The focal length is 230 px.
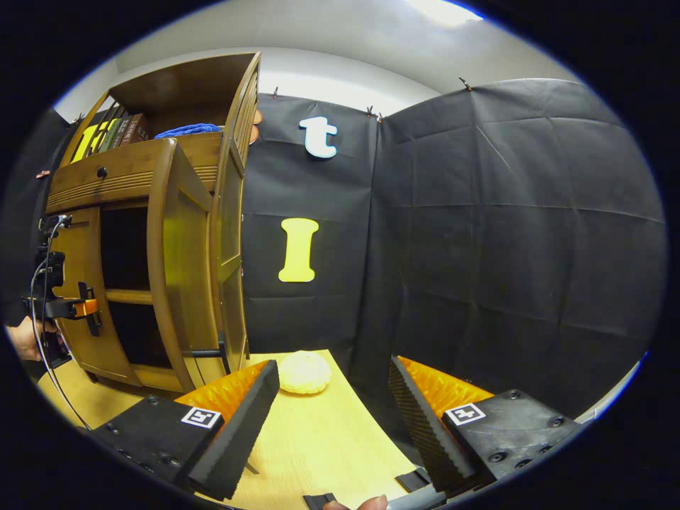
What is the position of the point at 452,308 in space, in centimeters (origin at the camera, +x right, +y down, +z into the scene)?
(41.3, 21.8, 73.9)

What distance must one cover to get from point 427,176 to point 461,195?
0.20 meters

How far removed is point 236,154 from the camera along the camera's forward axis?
51.8 cm

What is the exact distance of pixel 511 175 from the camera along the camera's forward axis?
55.3 cm

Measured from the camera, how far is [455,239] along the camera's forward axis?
752mm

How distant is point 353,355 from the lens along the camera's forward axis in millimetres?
1224

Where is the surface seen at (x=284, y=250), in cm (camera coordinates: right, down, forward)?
(-24.9, -2.4, 99.7)

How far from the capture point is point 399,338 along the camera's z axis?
950 mm

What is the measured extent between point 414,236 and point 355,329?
26.64 inches

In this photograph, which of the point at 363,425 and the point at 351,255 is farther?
the point at 351,255

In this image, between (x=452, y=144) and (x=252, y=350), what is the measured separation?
1398 millimetres

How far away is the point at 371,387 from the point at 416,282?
2.406 feet

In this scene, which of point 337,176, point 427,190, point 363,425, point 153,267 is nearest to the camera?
point 153,267

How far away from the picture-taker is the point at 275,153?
0.93 m

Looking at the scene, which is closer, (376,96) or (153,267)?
(153,267)

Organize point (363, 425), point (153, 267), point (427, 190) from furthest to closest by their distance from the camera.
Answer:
point (427, 190) > point (363, 425) > point (153, 267)

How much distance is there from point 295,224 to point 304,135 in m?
0.53

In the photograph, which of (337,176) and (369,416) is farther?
(337,176)

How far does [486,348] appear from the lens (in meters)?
0.60

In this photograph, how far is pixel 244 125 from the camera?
0.57 m

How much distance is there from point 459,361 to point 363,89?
1.79m

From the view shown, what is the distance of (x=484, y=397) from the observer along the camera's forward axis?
2.81 inches

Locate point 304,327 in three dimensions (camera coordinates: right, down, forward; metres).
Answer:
(-0.178, 0.414, 1.078)
